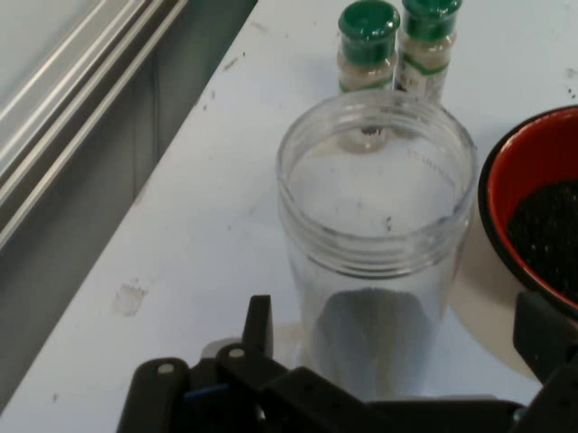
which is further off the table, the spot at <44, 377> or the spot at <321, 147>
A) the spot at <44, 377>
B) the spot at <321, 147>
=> B
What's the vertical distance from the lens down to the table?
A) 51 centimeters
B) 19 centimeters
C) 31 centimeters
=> C
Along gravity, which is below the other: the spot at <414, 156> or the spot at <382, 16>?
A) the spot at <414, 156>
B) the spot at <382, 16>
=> B
